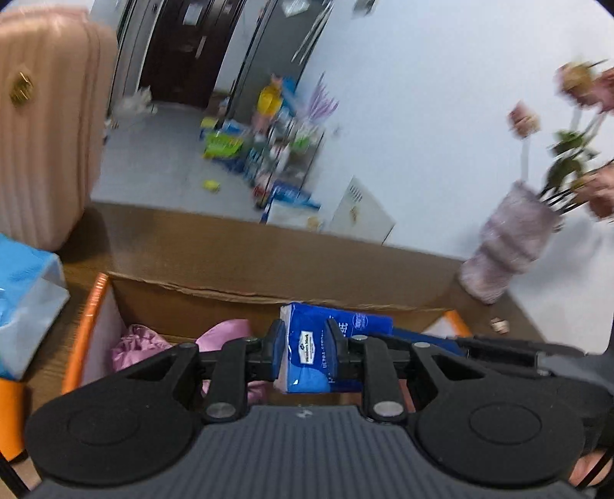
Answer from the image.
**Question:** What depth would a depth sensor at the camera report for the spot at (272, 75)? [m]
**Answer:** About 2.03 m.

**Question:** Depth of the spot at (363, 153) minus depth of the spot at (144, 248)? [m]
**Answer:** About 1.06 m.

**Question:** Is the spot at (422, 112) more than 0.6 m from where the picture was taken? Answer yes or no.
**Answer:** Yes.

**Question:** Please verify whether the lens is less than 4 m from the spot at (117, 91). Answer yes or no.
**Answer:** Yes.

